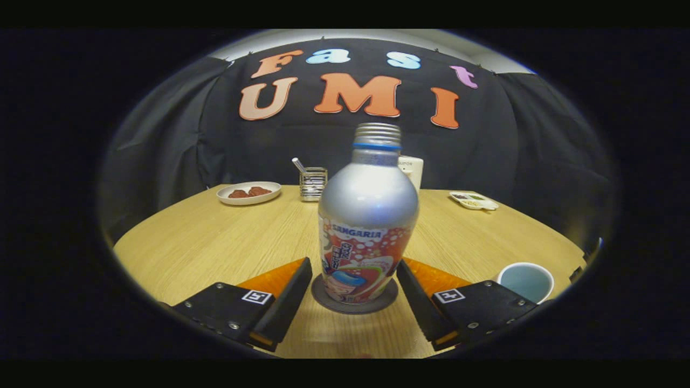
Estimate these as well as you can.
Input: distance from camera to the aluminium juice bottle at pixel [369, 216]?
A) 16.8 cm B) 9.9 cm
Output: B) 9.9 cm
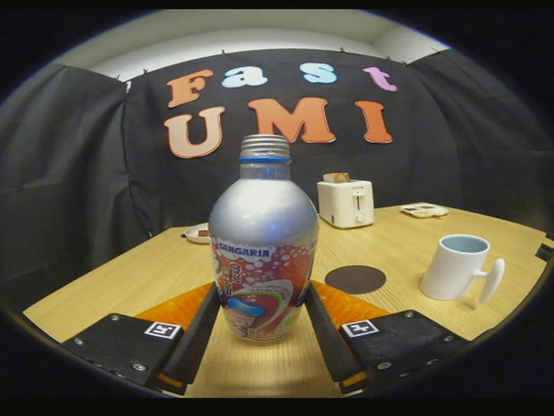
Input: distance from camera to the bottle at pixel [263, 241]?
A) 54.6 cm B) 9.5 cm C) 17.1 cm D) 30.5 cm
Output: B) 9.5 cm
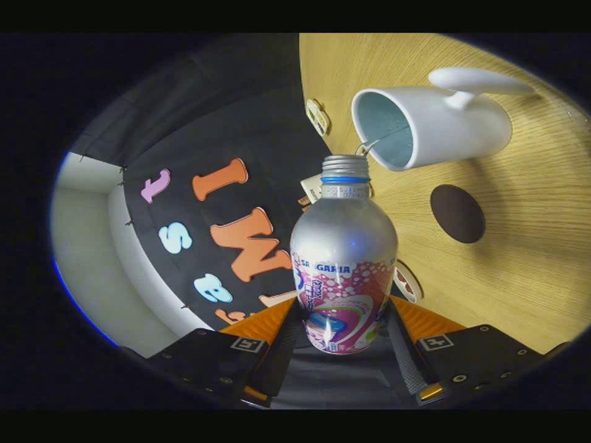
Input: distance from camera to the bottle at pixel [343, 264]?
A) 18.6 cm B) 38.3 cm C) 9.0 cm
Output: C) 9.0 cm
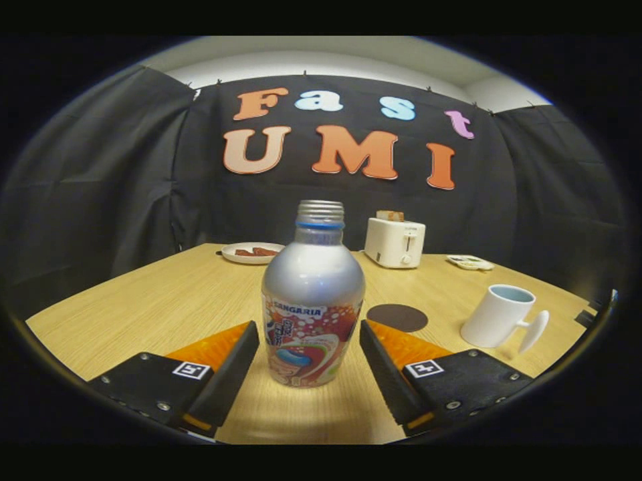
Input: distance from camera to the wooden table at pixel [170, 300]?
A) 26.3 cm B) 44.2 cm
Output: A) 26.3 cm
